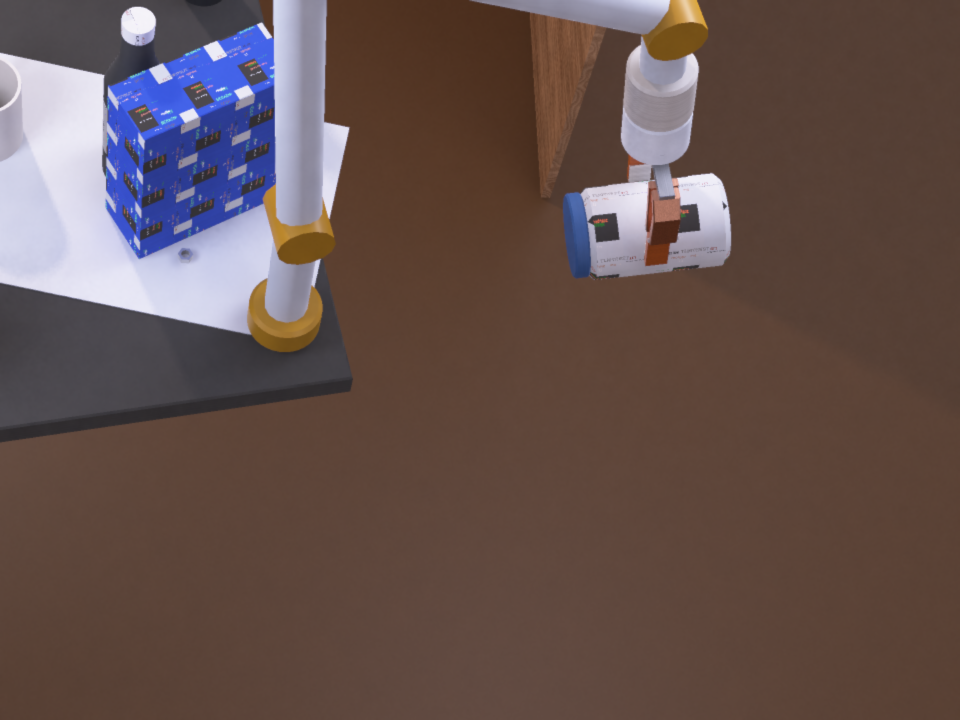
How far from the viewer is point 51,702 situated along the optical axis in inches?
113.51

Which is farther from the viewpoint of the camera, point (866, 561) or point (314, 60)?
point (866, 561)

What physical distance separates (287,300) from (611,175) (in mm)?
1439

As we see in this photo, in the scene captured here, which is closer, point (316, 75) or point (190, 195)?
point (316, 75)

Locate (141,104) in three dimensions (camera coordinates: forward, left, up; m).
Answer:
(1.987, 0.301, 0.227)

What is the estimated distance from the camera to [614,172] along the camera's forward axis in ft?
11.259

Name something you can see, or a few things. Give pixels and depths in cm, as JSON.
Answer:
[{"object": "box", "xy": [192, 141], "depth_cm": 201.8}]

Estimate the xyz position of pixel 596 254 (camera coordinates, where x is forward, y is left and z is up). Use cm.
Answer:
(211.8, -11.0, 10.0)

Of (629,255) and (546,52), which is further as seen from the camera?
(546,52)

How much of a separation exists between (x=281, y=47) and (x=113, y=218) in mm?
486

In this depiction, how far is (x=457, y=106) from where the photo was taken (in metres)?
3.446

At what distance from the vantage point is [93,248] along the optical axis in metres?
2.140

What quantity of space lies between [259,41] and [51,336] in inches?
13.30

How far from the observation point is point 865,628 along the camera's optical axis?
10.228 feet

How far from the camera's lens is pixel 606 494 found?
315.7 centimetres

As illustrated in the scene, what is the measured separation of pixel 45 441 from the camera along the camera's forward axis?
3062 mm

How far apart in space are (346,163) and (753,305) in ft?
2.123

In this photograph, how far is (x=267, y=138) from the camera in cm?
209.3
